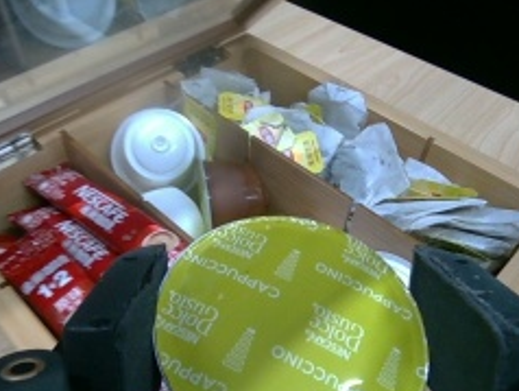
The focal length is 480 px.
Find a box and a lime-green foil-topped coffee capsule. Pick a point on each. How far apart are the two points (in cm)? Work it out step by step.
Box: at (79, 86), depth ≈ 24.4 cm
Lime-green foil-topped coffee capsule: at (291, 348), depth ≈ 7.5 cm
Gap across the image ≈ 13.7 cm
Depth gap = 24.4 − 7.5 = 16.9 cm
Straight-line distance = √(gap across the image² + depth gap²) = √(13.7² + 16.9²) = 21.8 cm
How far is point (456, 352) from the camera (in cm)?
7.6
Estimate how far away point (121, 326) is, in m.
0.068
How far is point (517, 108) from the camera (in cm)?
40.4
